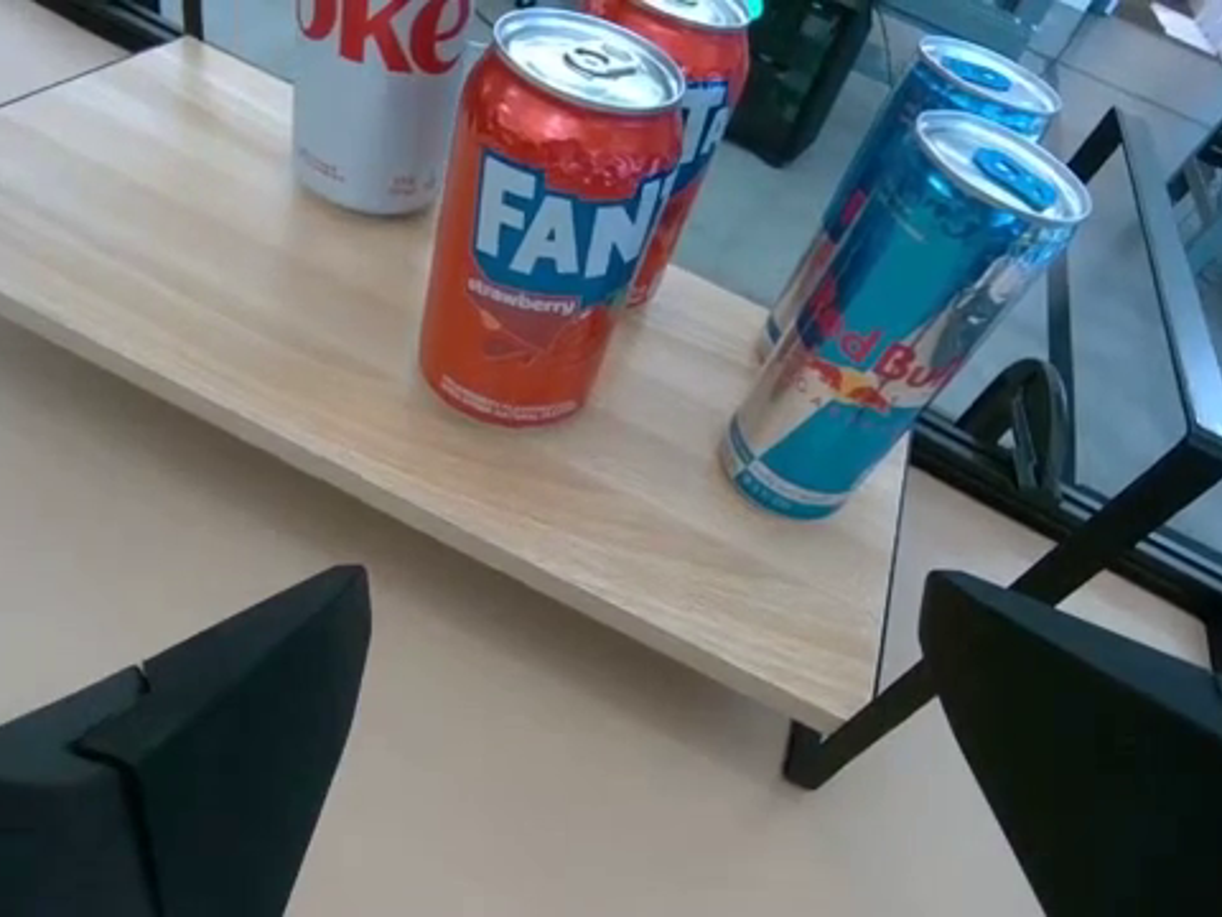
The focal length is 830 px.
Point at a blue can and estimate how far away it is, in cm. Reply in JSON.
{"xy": [897, 332], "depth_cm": 24.2}
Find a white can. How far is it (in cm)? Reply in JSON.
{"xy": [362, 90], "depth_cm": 30.7}
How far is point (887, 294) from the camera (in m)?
0.239
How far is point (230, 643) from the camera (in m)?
0.079
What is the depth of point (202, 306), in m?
0.293
